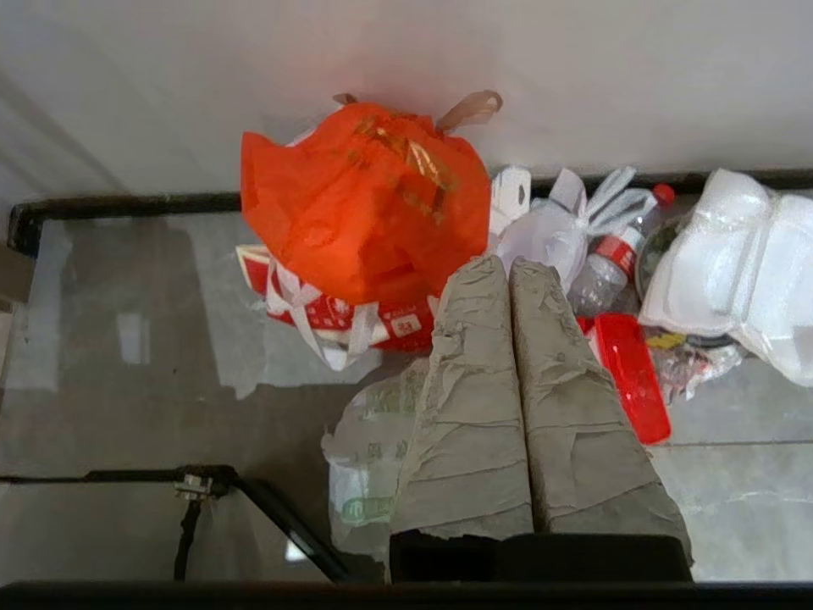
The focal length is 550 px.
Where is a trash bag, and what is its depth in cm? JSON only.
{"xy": [367, 457], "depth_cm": 56.5}
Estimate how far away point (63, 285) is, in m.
0.802
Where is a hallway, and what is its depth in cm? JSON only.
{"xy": [760, 509], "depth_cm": 68.5}
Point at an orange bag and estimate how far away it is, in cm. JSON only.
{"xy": [362, 196], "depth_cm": 50.0}
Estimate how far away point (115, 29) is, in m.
0.478
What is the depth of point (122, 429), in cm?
74.3
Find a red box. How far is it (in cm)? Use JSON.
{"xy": [634, 380], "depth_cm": 67.6}
